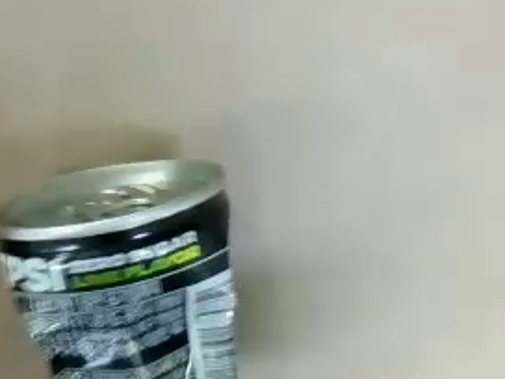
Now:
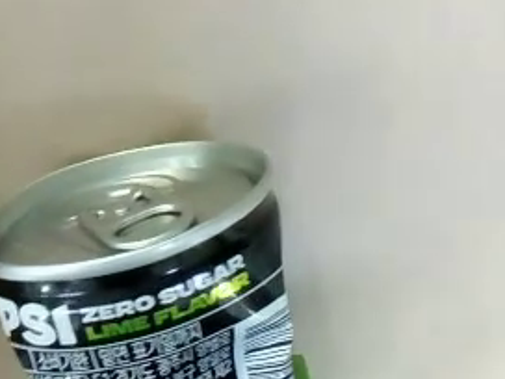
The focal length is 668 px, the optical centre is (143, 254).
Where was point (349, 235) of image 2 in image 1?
[298, 244]
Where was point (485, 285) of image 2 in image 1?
[420, 288]
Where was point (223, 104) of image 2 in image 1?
[190, 136]
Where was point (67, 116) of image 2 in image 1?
[66, 145]
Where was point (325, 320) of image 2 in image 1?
[281, 318]
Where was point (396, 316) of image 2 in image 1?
[343, 316]
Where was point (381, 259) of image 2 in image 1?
[326, 265]
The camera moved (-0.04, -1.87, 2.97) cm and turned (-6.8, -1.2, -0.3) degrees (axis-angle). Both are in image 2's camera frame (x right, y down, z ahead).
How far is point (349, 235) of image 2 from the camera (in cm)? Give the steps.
Match in image 1: (298, 244)
Lens distortion: too large to triangulate
Estimated depth: about 14.2 cm
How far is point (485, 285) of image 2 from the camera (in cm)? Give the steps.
Match in image 1: (420, 288)
Lens distortion: too large to triangulate
Estimated depth: about 15.1 cm
